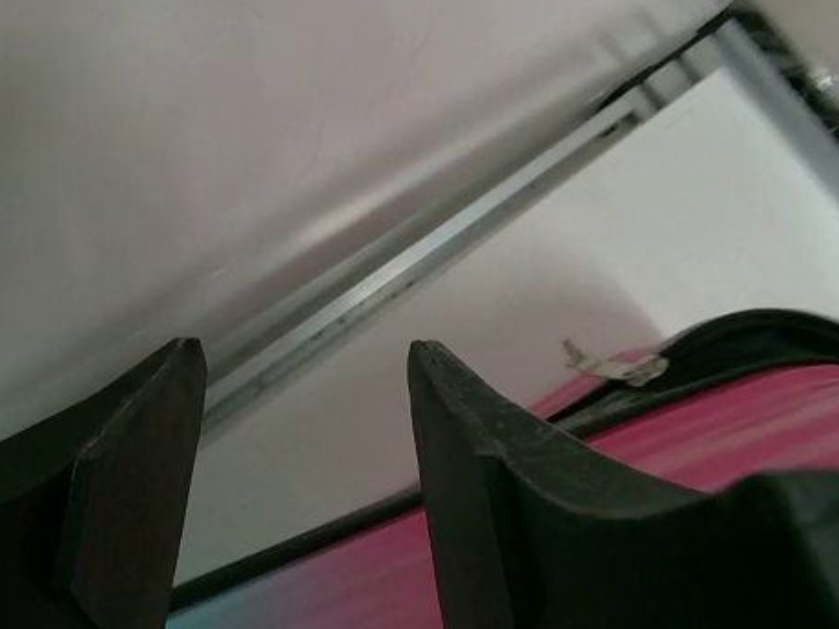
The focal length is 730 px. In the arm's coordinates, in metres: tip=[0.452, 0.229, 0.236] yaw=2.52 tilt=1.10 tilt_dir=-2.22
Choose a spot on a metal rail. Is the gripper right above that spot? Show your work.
Metal rail: at (471, 237)
Where the gripper would land: (292, 403)
Error right in the picture ~ 0.095 m
Error up in the picture ~ 0.087 m
Picture right, in the arm's axes = (cos(yaw), sin(yaw)) = (cos(2.52), sin(2.52)) = (-0.813, 0.582)
Picture up, in the arm's axes = (-sin(yaw), cos(yaw)) = (-0.582, -0.813)
Move = error right * picture right + error up * picture up = 0.095 * (-0.813, 0.582) + 0.087 * (-0.582, -0.813) = (-0.128, -0.015) m
Target = tip + move = (0.452, 0.229) + (-0.128, -0.015) = (0.324, 0.214) m
Distance to move = sqrt((-0.128)**2 + (-0.015)**2) = 0.129 m
Lined up (within 0.02 m)? 0.129 >= 0.02, so no
